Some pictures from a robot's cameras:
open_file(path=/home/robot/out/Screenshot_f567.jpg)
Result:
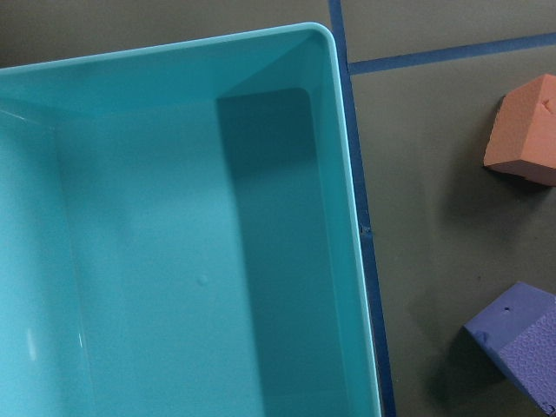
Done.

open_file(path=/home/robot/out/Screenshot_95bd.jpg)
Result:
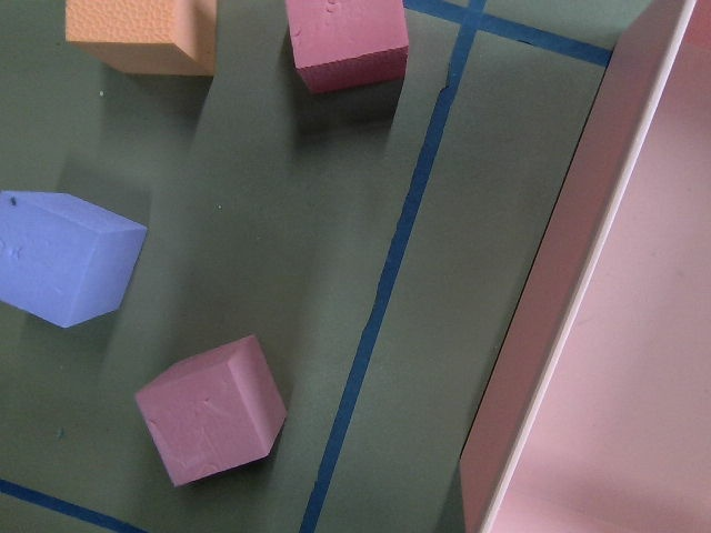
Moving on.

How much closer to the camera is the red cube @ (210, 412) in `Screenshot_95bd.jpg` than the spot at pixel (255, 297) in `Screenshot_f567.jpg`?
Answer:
5.8 cm.
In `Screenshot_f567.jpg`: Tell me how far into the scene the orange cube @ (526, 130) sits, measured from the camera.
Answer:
28.1 cm.
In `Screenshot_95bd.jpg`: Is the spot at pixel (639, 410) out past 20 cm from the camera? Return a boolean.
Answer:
True
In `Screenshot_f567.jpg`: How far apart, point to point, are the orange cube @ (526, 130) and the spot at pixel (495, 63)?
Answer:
8.3 cm.
